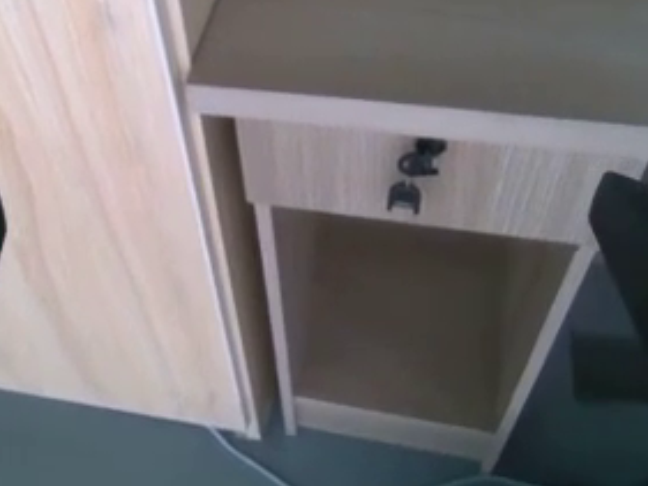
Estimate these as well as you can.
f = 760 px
**the depth at the surface at (164,457)?**
around 101.2 centimeters

**Estimate depth: the surface at (74,261).**
around 69.2 centimeters

**Estimate how far the surface at (178,93) lies from the surface at (211,418) in the physical scene.**
around 52.5 centimeters

**What's the depth of the surface at (644,74) in this frame?**
around 50.1 centimeters

**Is the gap between the camera and the surface at (178,93) smaller than 29 centimeters? Yes or no?**
no

**Of the two, the surface at (211,418) and the surface at (273,54), which one is farther back?**
the surface at (211,418)

